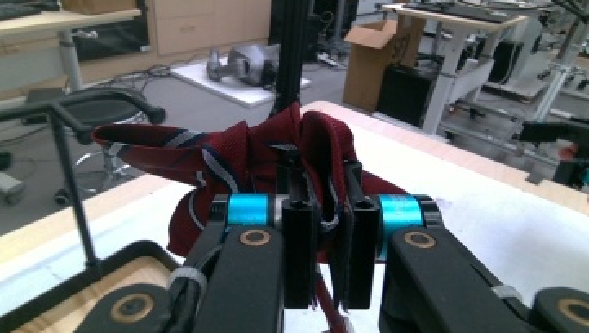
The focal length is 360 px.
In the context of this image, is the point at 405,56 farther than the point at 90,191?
Yes

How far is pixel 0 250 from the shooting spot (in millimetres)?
371

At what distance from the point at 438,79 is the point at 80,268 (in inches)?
78.94

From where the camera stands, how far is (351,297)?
0.089m

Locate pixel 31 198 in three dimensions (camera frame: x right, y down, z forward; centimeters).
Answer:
(-104.9, 12.7, 136.5)

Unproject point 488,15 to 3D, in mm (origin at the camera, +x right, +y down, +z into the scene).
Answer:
(1009, -786, 1865)

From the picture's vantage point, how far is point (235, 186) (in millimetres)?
128

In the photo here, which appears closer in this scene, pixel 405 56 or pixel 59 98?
pixel 59 98

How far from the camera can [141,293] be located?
0.056m

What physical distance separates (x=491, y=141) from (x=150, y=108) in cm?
225.0

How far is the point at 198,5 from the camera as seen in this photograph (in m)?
2.867

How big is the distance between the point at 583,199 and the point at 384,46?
178.2cm

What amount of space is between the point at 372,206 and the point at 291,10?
4.750 ft

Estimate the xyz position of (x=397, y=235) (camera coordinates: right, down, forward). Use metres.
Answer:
(0.021, 0.014, 0.072)

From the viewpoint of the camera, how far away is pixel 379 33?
217.7 centimetres

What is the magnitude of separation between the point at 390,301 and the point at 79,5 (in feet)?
5.410

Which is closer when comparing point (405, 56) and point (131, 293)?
point (131, 293)

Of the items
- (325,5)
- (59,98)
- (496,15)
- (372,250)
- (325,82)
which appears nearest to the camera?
(372,250)

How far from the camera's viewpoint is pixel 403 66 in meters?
2.268

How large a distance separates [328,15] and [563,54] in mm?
2163

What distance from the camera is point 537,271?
0.410 m

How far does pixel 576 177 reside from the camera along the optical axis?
32.4cm

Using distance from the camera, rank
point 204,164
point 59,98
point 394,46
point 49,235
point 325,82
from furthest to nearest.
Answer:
point 325,82 > point 394,46 > point 49,235 > point 59,98 > point 204,164
